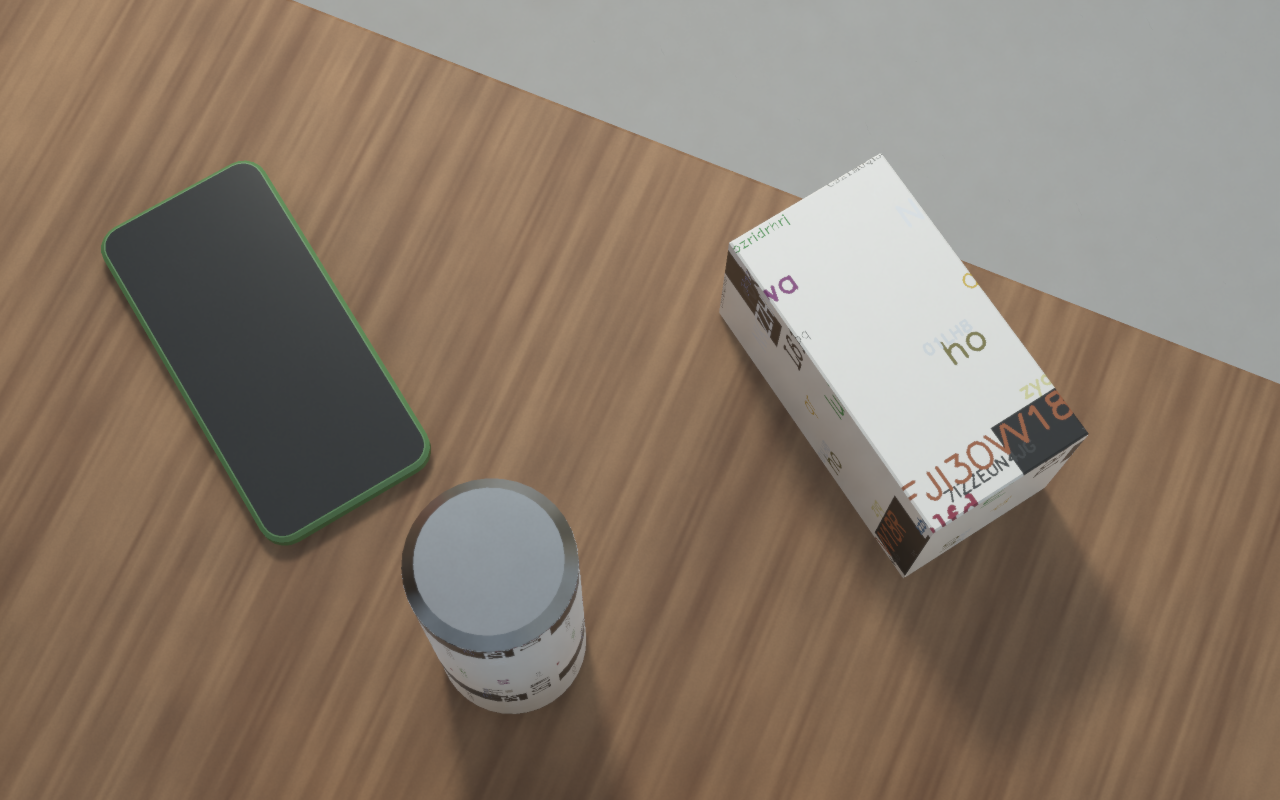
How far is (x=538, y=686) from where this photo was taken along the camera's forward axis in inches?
24.75

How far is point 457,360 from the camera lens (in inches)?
28.20

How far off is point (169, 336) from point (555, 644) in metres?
0.222

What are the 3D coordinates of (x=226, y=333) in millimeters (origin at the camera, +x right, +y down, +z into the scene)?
(-157, -25, 710)

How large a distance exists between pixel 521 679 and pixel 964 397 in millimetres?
178

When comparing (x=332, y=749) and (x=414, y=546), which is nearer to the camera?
(x=414, y=546)

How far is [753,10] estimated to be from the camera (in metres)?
1.587

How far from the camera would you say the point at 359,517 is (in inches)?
27.44

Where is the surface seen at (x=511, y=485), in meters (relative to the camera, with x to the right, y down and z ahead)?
(-0.039, 0.026, 0.565)

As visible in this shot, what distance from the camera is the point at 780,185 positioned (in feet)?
5.046

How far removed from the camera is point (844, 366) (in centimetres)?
64.2

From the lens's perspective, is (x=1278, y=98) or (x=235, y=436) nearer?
(x=235, y=436)

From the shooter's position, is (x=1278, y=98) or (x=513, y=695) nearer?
(x=513, y=695)

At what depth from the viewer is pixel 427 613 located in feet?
1.810

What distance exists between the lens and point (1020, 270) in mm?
1517

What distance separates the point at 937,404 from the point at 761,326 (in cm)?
7.5

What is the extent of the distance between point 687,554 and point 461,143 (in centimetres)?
18.9

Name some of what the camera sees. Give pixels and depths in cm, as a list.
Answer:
- can (498, 593): 55.2 cm
